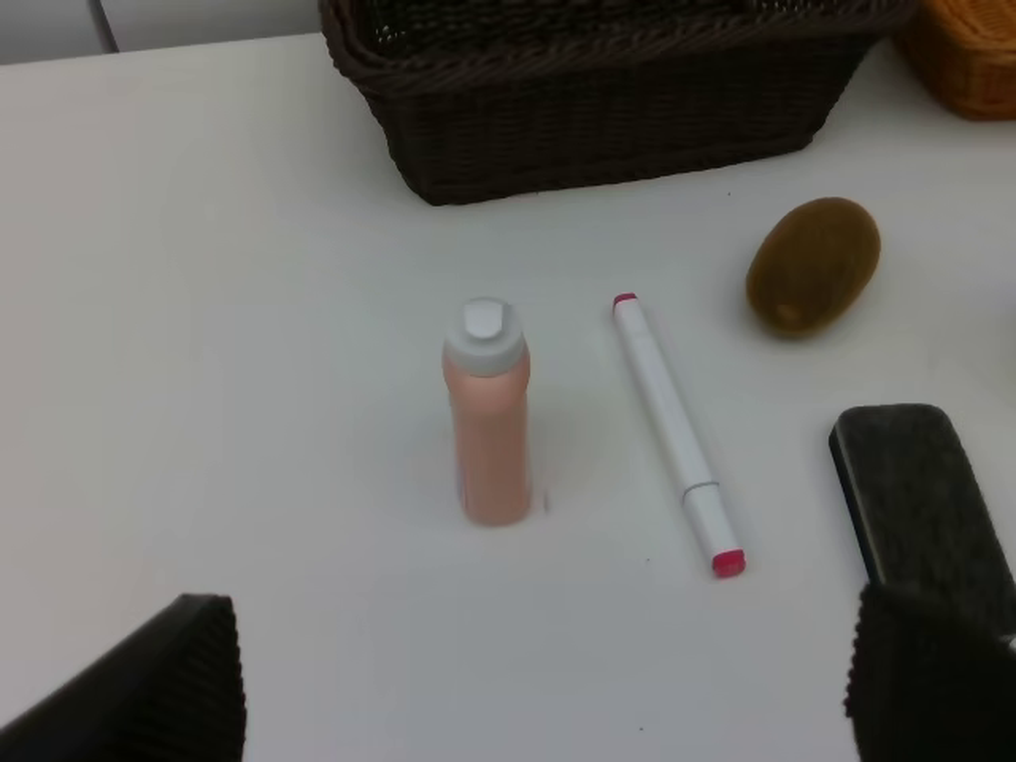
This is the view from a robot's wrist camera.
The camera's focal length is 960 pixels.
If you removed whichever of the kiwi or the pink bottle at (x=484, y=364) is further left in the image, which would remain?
the kiwi
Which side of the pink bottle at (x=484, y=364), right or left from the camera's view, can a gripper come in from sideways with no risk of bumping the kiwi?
left
